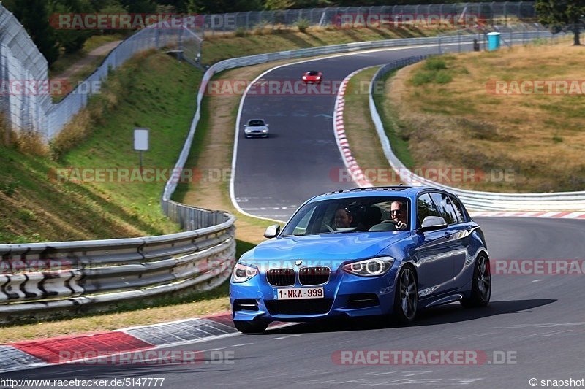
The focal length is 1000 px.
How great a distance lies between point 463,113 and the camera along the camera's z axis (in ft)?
201

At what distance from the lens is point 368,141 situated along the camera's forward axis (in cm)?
5134

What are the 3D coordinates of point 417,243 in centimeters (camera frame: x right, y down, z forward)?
(136, 53, 1086)

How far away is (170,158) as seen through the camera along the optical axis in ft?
152

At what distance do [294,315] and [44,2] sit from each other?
5030 centimetres

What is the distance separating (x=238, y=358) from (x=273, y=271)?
168 cm

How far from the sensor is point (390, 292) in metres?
10.1

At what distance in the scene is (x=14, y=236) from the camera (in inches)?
610

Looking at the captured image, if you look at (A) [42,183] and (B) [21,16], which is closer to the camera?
(A) [42,183]

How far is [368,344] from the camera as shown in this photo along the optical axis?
9.15 metres

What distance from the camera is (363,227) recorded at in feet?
36.7

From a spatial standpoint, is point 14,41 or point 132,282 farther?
point 14,41

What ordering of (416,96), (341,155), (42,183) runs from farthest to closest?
(416,96), (341,155), (42,183)

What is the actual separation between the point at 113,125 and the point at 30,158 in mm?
24525

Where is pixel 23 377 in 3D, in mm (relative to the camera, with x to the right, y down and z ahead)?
(-2167, 1476, 8008)

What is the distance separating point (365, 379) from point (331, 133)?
46.7m

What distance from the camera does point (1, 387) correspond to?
7.50 meters

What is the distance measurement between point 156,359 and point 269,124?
159 feet

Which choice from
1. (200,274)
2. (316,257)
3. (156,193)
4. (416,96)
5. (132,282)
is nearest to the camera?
(316,257)

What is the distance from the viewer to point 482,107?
63062 mm

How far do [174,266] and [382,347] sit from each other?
19.6ft

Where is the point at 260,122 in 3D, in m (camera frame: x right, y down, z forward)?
(-1.72, -3.88, 53.91)
